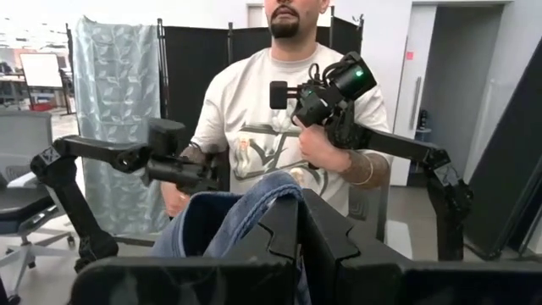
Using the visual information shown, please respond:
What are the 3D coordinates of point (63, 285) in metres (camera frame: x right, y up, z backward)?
(-1.528, -0.946, -1.974)

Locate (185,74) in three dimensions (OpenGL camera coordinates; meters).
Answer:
(-0.760, 0.698, -2.360)

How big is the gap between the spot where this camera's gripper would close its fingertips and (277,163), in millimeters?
597

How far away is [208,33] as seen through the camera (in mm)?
2292

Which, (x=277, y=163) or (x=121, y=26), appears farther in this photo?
(x=121, y=26)

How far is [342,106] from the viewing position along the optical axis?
1.715 feet

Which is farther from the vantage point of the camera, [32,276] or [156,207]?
[156,207]

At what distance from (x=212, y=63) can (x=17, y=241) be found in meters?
2.181

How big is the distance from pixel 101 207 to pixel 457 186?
10.339 ft

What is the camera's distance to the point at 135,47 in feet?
7.281

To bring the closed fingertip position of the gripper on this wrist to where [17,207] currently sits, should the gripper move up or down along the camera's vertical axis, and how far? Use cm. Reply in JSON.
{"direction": "down", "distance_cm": 33.8}

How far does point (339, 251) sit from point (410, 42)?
12.836 ft

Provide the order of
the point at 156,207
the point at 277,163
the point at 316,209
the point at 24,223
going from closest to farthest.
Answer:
the point at 316,209
the point at 277,163
the point at 24,223
the point at 156,207

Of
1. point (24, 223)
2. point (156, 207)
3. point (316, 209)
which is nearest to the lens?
point (316, 209)

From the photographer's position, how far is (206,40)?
2303 mm

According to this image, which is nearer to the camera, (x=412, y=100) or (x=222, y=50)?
(x=222, y=50)

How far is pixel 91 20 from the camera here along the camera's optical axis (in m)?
2.121

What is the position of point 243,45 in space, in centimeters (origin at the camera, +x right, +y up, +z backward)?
(-24.2, 89.5, -223.3)

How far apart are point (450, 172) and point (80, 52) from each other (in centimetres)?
265.9

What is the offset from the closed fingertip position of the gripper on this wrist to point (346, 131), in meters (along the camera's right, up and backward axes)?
(0.133, 0.064, -0.425)

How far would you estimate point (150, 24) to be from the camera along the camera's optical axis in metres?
2.200

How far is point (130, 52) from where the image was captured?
87.63 inches

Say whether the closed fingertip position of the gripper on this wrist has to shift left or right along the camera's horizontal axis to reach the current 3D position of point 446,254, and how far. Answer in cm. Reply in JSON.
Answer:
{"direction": "right", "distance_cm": 34.6}

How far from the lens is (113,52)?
2.207 metres

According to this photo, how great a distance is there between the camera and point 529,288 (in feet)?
0.116

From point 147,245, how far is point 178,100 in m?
1.451

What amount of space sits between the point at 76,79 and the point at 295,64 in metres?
2.321
